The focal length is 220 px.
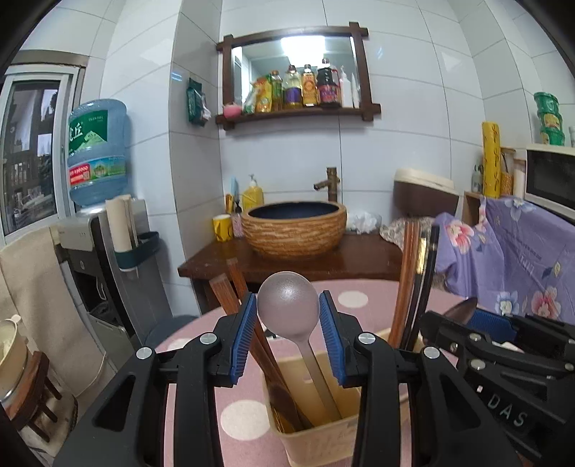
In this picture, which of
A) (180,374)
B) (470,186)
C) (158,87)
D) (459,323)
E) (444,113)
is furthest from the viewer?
(470,186)

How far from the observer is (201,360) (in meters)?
0.064

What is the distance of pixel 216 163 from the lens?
98.8cm

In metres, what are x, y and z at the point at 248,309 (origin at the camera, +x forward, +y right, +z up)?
(0.103, -0.019, -0.033)

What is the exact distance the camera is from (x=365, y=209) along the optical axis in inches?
39.40

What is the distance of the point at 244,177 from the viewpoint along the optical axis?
1037 mm

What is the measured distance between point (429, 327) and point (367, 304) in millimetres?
376

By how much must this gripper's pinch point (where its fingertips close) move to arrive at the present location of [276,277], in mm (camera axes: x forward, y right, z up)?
(-4, -6, 14)

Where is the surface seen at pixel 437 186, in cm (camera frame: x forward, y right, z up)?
(69.5, 58.0, 21.0)

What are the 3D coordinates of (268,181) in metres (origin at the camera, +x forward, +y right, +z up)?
(1.028, -0.093, 0.287)

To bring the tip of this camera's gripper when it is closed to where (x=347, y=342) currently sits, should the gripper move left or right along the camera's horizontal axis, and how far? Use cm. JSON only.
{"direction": "right", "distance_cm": 2.3}

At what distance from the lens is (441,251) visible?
0.535 meters

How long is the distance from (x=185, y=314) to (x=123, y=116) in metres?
0.870

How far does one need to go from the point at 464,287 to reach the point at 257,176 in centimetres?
97.1

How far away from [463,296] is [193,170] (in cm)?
105.7

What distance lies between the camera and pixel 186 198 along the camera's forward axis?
2.529 ft

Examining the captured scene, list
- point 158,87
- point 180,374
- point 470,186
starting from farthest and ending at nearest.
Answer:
point 470,186 → point 158,87 → point 180,374

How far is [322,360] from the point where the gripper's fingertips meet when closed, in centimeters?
8.2

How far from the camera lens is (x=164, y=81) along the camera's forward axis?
55.2 cm

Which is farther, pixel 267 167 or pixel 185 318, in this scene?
pixel 267 167

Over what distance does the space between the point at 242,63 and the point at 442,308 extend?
4.274 feet

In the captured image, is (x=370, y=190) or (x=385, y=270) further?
(x=370, y=190)

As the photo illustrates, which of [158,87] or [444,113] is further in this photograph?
[444,113]

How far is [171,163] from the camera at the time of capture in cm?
66.5

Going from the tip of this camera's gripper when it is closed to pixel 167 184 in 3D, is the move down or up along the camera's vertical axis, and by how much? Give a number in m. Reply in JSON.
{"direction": "up", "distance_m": 0.237}

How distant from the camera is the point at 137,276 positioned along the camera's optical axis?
622mm

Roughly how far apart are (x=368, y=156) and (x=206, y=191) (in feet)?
2.471
